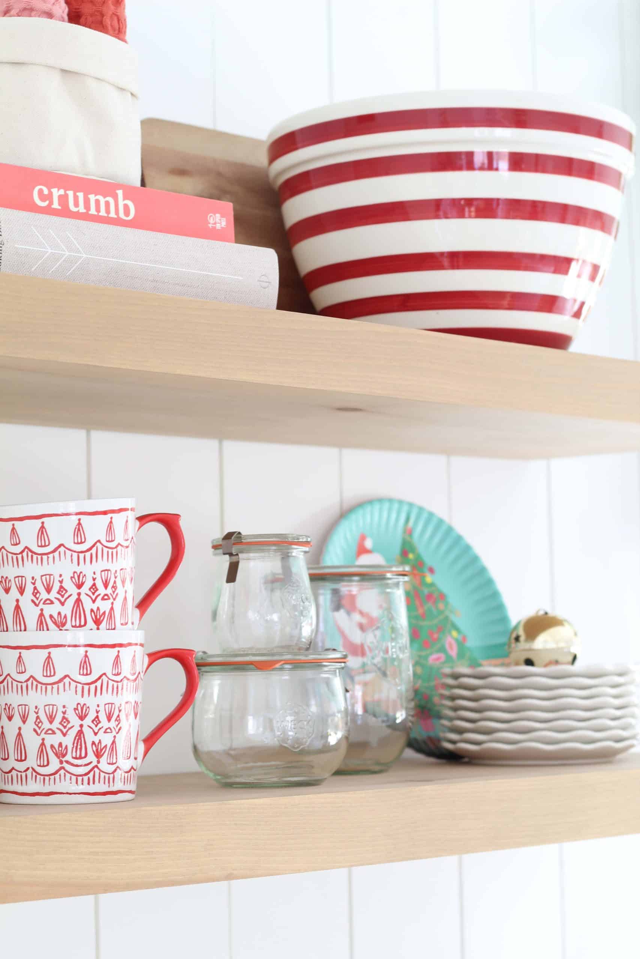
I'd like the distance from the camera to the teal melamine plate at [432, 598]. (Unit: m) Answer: 1.435 metres
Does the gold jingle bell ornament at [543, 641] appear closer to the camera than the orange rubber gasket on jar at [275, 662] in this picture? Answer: No
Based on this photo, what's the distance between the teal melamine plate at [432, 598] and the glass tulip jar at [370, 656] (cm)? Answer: 16.0 centimetres
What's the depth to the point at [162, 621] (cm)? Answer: 129.5 centimetres
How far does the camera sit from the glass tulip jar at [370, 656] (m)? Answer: 1.287 metres
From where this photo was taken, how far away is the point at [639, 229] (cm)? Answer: 167.4 centimetres
